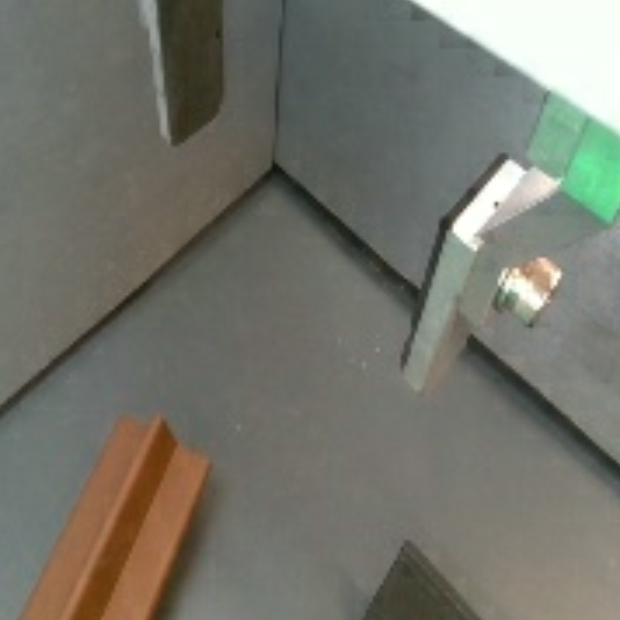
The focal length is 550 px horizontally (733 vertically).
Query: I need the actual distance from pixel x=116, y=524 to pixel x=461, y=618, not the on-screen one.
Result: Somewhere around 154 mm.
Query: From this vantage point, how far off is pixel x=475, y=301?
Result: Roughly 115 mm.
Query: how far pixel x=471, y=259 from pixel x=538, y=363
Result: I'd say 244 mm.
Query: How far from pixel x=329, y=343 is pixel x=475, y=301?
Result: About 233 mm apart.
